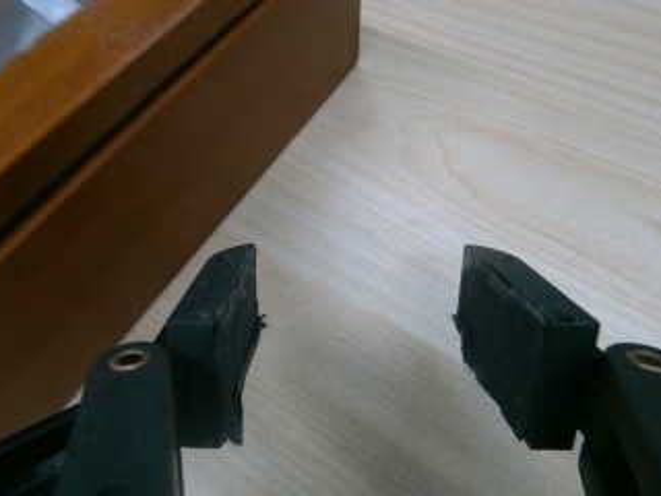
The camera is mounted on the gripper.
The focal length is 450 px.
> What distance separates point (36, 447) from the camera (inches)? Tell me briefly.
2.4in or so.
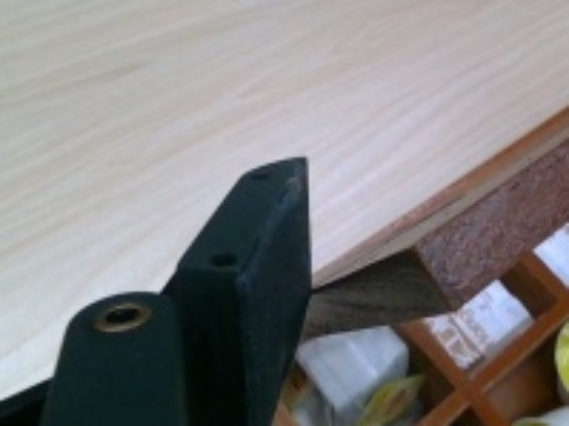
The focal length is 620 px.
> What distance separates point (1, 244) from the camera (inches)? Tell me briefly.
13.3in or so.
